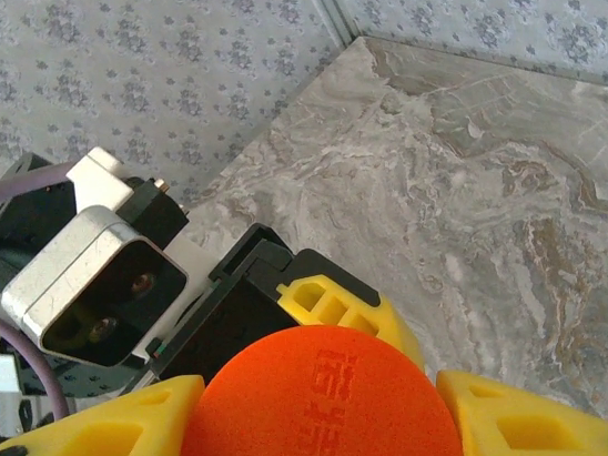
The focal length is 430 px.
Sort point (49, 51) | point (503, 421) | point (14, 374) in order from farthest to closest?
point (49, 51), point (14, 374), point (503, 421)

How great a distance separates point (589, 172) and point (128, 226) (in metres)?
0.422

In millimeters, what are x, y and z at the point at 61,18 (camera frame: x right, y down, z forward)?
(-323, -280, 581)

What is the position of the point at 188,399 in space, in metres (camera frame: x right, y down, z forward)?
(-0.021, 0.032, 0.079)

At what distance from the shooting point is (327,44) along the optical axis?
0.801 meters

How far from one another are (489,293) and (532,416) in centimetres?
34.3

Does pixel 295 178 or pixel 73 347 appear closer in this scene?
pixel 73 347

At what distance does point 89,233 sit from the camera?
13.1 centimetres

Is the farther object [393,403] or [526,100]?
[526,100]

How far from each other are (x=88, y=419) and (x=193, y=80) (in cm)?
70.5

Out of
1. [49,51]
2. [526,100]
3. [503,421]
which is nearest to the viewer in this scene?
[503,421]

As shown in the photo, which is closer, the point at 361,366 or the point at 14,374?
the point at 361,366

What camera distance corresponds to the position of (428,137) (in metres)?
0.533

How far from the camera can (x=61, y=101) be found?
2.046ft

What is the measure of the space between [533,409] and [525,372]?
30.9 cm

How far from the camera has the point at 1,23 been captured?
0.553 m

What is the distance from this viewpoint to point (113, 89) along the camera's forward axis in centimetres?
65.1

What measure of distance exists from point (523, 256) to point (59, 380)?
14.66 inches

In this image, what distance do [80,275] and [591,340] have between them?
355 mm

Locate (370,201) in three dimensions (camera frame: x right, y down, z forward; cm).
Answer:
(8.0, -3.2, 52.2)

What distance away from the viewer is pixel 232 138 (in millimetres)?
785

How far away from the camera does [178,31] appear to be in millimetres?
662

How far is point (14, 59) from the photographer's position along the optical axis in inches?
22.62
